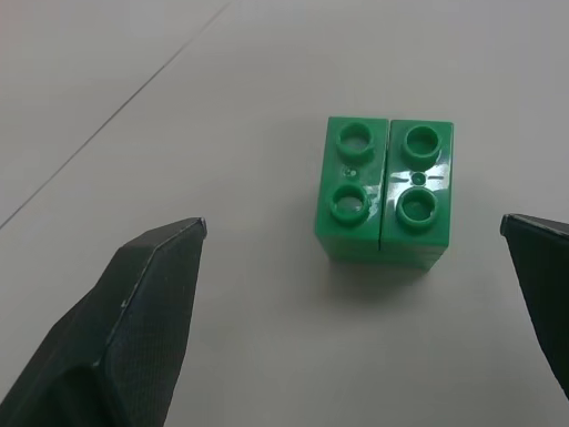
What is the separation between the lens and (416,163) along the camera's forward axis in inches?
4.28

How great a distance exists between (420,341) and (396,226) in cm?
3.5

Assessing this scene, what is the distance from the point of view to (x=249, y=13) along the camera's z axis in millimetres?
191

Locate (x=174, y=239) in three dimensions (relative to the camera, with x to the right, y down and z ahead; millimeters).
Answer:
(-20, 5, 82)

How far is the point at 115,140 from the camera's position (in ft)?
0.607

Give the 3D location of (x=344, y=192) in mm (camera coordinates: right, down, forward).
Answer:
(15, -5, 112)

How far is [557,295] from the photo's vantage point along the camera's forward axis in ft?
0.254

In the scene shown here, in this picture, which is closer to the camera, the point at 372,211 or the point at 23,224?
the point at 372,211

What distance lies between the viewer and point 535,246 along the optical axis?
0.084 meters

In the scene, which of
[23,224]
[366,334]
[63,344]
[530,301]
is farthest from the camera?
[23,224]

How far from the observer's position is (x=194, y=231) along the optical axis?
0.095 m

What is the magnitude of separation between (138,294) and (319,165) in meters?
0.091

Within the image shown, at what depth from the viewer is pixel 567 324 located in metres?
0.075

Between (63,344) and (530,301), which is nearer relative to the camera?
(63,344)

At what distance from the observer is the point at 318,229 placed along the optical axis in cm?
11.1

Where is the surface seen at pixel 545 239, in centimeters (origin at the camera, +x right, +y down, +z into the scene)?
(4.9, 0.5, 8.0)

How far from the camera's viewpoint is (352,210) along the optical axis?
0.368 feet

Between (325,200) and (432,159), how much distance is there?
0.094ft

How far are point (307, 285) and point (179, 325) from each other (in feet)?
0.179

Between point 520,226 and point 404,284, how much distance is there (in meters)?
0.044

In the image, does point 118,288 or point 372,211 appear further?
point 372,211

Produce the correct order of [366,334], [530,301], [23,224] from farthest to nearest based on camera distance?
[23,224], [366,334], [530,301]
